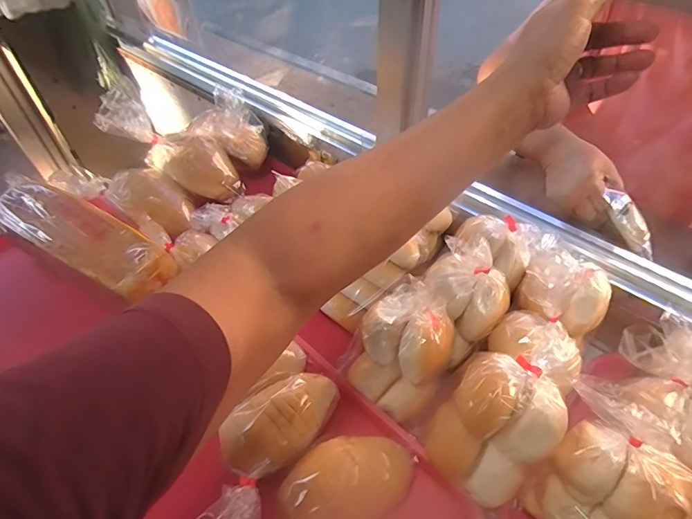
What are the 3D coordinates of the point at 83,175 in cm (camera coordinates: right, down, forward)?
(-47.8, -15.3, 77.3)

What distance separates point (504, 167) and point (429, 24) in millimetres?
278

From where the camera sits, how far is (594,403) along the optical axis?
1.306ft

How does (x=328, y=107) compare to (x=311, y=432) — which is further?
(x=328, y=107)

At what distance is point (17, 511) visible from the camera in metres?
0.147

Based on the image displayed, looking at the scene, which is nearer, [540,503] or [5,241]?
[540,503]

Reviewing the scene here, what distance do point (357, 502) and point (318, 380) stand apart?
0.462ft

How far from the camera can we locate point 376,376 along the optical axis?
495 mm

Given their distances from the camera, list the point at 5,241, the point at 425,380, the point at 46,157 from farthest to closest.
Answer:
the point at 46,157 > the point at 5,241 > the point at 425,380

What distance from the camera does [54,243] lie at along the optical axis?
23.81 inches

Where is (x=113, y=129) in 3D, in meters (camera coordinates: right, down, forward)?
(-0.408, -0.229, 0.745)

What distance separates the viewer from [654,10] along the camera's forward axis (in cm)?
63.0

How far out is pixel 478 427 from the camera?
419 millimetres

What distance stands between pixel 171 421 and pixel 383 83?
527mm

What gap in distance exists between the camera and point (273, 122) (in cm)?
82.5

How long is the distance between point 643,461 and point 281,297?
14.29 inches

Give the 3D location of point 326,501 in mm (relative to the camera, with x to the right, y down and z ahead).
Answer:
(-19, 241, 423)

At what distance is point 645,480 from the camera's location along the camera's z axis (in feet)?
1.223

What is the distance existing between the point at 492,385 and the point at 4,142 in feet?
8.625

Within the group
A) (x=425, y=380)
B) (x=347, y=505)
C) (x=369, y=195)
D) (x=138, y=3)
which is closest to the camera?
(x=369, y=195)

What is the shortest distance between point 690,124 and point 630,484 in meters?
0.569

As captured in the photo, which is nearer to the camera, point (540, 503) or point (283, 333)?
point (283, 333)

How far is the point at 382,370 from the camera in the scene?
49.2cm
